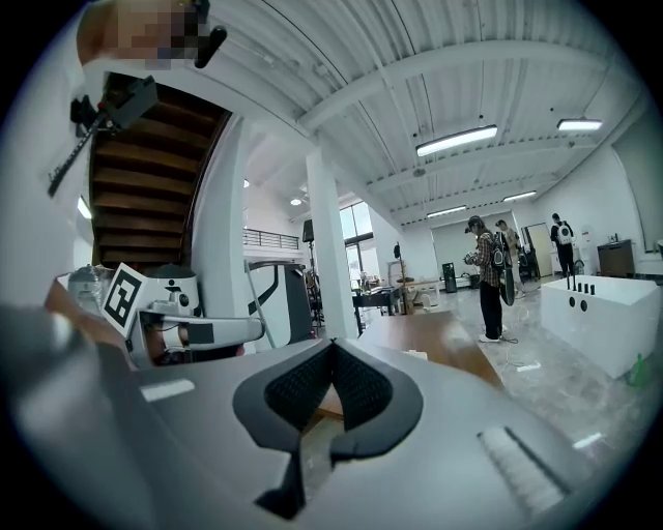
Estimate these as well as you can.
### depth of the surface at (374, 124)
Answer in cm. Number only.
157.3

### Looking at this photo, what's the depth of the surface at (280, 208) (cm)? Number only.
752.7

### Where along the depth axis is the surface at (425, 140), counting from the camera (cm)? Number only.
173.4

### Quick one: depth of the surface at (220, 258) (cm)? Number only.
101.0

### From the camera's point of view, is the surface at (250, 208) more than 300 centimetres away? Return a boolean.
true

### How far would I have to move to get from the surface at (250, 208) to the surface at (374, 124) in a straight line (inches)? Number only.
254.4

